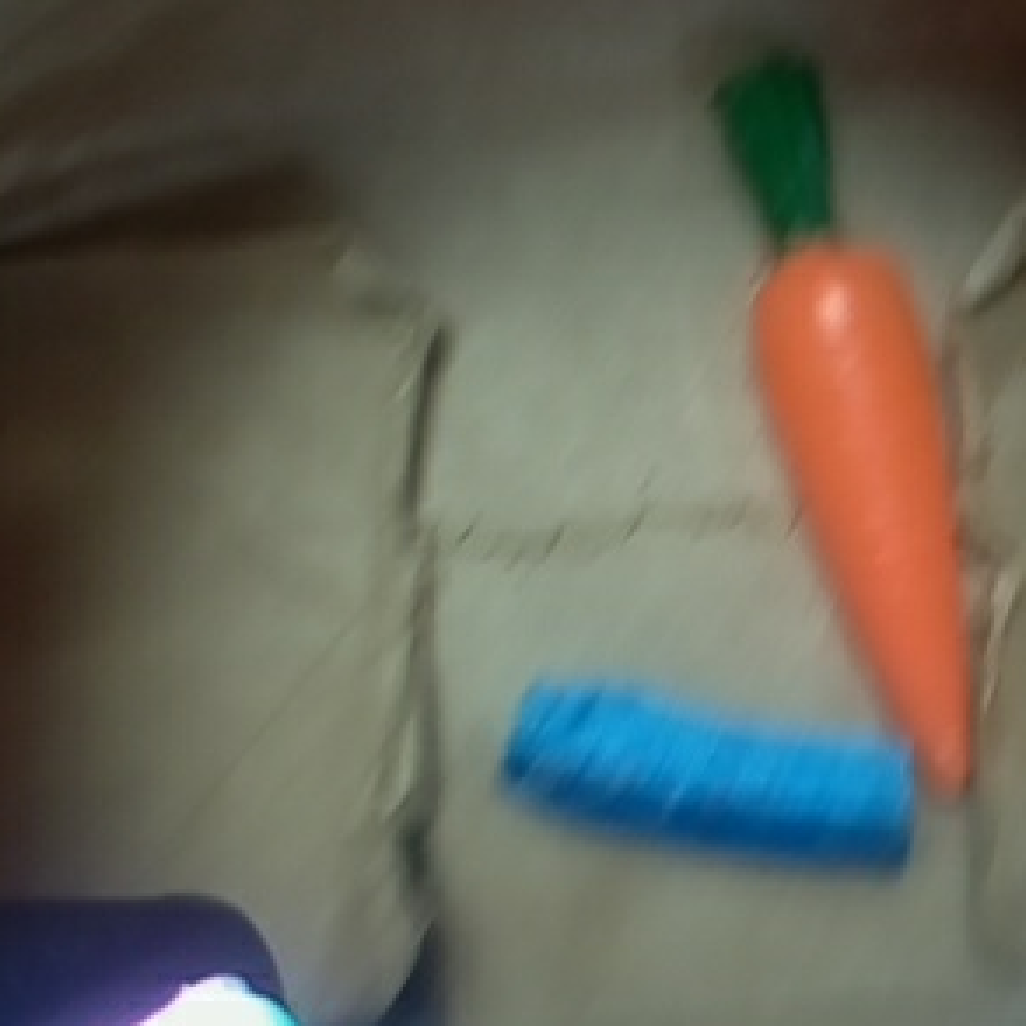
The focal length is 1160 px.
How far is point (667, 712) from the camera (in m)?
0.19
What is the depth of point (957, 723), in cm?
20.0
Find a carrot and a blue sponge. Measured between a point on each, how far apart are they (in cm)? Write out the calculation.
Carrot: pixel (852, 386), depth ≈ 19.2 cm
Blue sponge: pixel (618, 754), depth ≈ 18.8 cm
Offset across the image ≈ 7.2 cm
Depth offset = 19.2 − 18.8 = 0.4 cm
Distance = √(offset across the image² + depth offset²) = √(7.2² + 0.4²) = 7.2 cm
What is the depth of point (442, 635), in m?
0.21
